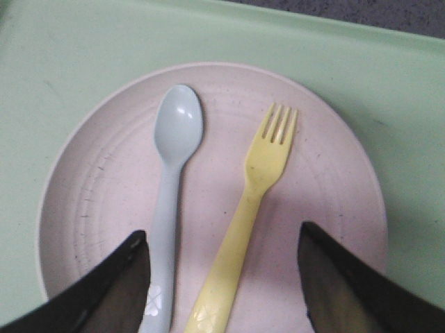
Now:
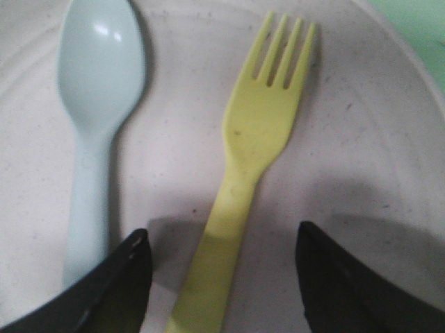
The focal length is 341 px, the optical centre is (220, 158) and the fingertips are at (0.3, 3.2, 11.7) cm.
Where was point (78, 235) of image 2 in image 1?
[158, 221]
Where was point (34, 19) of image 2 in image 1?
[144, 102]
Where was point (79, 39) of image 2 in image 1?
[168, 114]
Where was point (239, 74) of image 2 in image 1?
[255, 135]
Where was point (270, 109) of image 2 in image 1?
[271, 155]
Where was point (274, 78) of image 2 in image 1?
[275, 138]
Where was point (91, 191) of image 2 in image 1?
[168, 196]
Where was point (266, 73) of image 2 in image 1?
[270, 135]
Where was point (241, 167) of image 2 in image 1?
[254, 187]
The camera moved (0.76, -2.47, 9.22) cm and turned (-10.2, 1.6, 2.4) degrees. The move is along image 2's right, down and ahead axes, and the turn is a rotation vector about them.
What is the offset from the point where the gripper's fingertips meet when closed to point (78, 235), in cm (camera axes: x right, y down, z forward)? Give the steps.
In image 1: (158, 221)
Lens distortion: small
Without the rotation = (158, 221) rotated by (10.2, -1.6, -2.4) degrees = (151, 162)
Parallax in x = 151 - 78 = 73 px
Pixels from centre = 151 - 220 = -69 px
Depth = (focal length * move right - pixels from centre * move ahead) / parallax = (341 * 0.76 - (-69) * 9.22) / 73 = (259.16 - (-636.18)) / 73 = 895.34 / 73 = 12.3 cm
Right of the camera = (x - centre x) * depth / focal length = (78 - 220) * 12.3 / 341 = -5.1 cm
Down from the camera = (y - centre y) * depth / focal length = (235 - 158) * 12.3 / 341 = 2.8 cm
Offset = (right, down, depth) - fingertips = (-5.1, 2.8, 12.3) - (0.3, 3.2, 11.7) = (-5.4, -0.4, 0.6) cm
Between the fingers? no
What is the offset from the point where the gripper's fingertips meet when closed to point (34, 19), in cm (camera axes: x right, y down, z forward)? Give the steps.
In image 1: (144, 102)
Lens distortion: small
Without the rotation = (144, 102) rotated by (10.2, -1.6, -2.4) degrees = (126, 40)
Parallax in x = 126 - 34 = 92 px
Pixels from centre = 126 - 220 = -94 px
Depth = (focal length * move right - pixels from centre * move ahead) / parallax = (341 * 0.76 - (-94) * 9.22) / 92 = (259.16 - (-866.68)) / 92 = 1125.84 / 92 = 12.2 cm
Right of the camera = (x - centre x) * depth / focal length = (34 - 220) * 12.2 / 341 = -6.7 cm
Down from the camera = (y - centre y) * depth / focal length = (19 - 158) * 12.2 / 341 = -5.0 cm
Offset = (right, down, depth) - fingertips = (-6.7, -5.0, 12.2) - (0.3, 3.2, 11.7) = (-7.0, -8.2, 0.5) cm
Between the fingers? no
